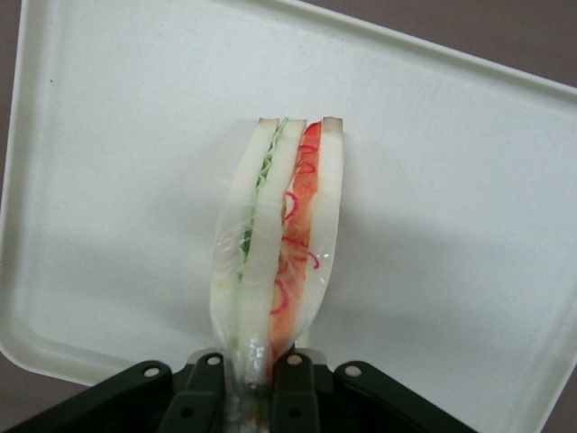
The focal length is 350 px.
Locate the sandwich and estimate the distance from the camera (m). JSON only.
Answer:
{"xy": [279, 244], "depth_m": 0.148}

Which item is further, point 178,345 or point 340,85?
point 178,345

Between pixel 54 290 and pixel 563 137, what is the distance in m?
0.340

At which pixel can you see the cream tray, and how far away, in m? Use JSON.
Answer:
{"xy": [117, 162], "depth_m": 0.216}

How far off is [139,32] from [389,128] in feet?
0.513

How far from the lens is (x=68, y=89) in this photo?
208 mm

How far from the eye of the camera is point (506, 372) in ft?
0.798

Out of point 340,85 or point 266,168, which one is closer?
point 266,168

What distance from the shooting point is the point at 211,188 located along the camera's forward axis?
0.219 meters

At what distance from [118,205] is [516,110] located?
25.0 centimetres

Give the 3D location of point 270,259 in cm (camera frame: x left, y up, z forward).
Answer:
(0.8, -1.6, 14.3)

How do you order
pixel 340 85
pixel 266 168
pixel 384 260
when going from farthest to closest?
pixel 384 260
pixel 340 85
pixel 266 168

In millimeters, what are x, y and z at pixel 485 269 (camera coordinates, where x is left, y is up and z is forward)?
(-127, -31, 227)

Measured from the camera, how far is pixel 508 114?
0.207 meters

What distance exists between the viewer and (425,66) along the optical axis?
0.661 feet

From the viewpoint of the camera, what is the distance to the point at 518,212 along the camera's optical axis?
0.719 ft

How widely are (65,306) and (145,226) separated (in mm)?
83

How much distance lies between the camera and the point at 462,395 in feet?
0.812

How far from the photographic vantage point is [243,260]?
0.474 feet
